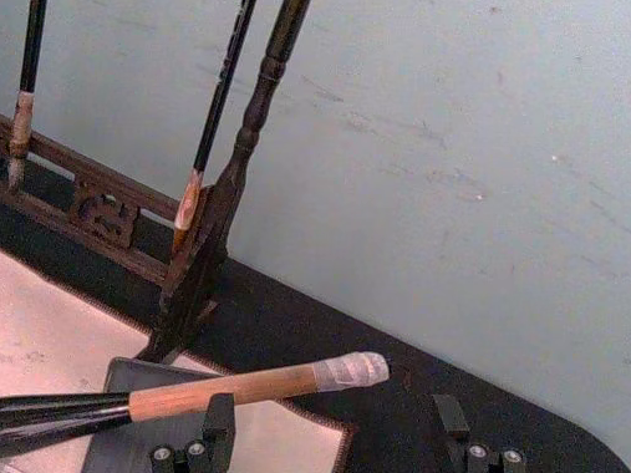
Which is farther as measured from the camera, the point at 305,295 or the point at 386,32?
the point at 305,295

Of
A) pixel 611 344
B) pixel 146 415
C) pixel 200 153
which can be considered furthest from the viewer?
pixel 611 344

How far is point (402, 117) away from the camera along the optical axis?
0.409 meters

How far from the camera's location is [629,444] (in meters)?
0.446

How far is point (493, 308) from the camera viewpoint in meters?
0.439

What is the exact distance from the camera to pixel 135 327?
0.341m

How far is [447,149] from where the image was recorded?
40.7cm

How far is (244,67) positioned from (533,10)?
23.1cm

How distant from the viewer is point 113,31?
45.0 cm

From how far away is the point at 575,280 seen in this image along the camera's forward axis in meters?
0.413

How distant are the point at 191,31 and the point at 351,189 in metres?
0.197

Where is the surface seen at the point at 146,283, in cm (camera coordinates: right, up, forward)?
(-13.3, -3.7, 38.2)

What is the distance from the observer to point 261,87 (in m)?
0.263

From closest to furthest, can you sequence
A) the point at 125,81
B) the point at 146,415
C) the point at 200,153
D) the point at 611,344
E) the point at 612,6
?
the point at 146,415 < the point at 200,153 < the point at 612,6 < the point at 611,344 < the point at 125,81

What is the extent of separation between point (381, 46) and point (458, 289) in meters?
0.218

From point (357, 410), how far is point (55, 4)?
17.70 inches

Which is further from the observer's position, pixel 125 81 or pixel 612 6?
pixel 125 81

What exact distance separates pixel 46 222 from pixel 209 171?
0.565 ft

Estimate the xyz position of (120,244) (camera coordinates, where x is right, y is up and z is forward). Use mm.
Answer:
(-128, -5, 320)

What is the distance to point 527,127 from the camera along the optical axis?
1.267ft

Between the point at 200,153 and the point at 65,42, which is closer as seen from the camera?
the point at 200,153

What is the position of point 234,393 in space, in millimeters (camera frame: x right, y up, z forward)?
(-36, -69, 212)

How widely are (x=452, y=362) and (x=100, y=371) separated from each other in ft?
1.036
